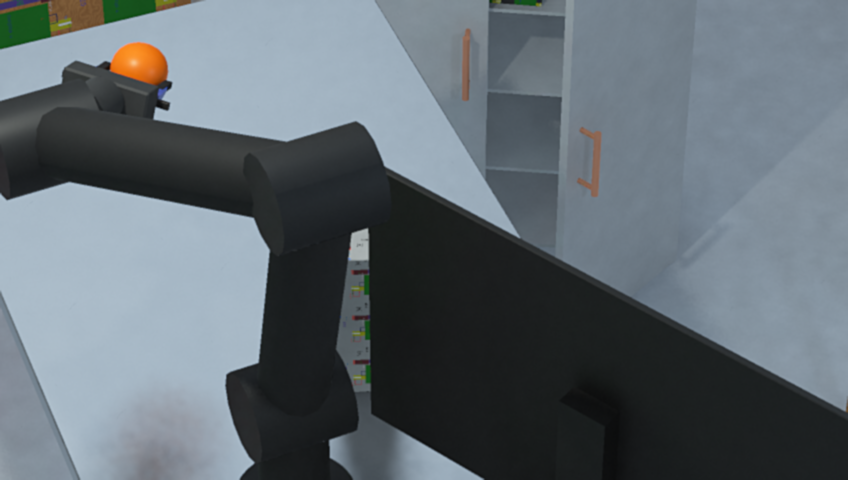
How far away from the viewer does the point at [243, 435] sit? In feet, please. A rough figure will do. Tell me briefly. The point at [243, 435] sits about 10 feet away.
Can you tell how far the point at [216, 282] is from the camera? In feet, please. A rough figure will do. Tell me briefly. The camera is 11 feet from the point at [216, 282].
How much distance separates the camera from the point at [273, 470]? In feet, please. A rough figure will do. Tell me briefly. Maybe 10 feet.
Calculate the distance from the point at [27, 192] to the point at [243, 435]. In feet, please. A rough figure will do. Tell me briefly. I'd say 1 foot.
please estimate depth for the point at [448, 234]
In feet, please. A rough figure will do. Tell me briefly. I'd estimate 10 feet.
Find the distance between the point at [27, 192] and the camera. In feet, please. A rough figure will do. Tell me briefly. About 10 feet.
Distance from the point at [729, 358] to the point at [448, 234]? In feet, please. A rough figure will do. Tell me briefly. It's about 1 foot.
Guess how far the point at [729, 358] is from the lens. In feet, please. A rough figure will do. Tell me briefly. About 9 feet from the camera.
